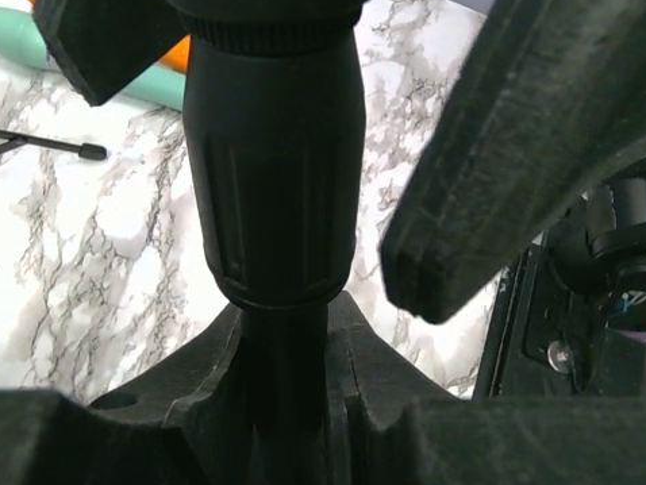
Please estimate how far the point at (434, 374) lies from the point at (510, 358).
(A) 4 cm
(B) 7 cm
B

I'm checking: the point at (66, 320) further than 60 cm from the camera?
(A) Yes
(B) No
B

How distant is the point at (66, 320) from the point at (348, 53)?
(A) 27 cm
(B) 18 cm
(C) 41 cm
C

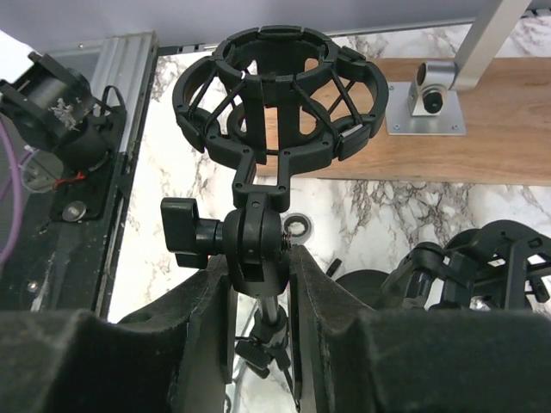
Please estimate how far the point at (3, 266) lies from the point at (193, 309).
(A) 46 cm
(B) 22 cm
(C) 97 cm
A

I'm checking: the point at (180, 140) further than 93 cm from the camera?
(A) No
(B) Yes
A

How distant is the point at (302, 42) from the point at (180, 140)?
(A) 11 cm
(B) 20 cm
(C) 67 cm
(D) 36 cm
D

